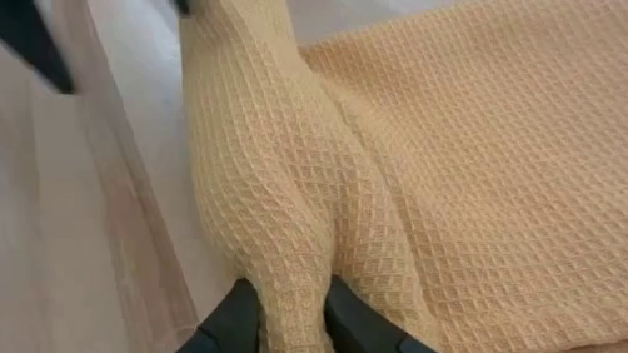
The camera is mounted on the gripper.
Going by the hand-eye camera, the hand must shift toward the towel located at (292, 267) up.
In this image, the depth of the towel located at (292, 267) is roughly 8.8 cm.
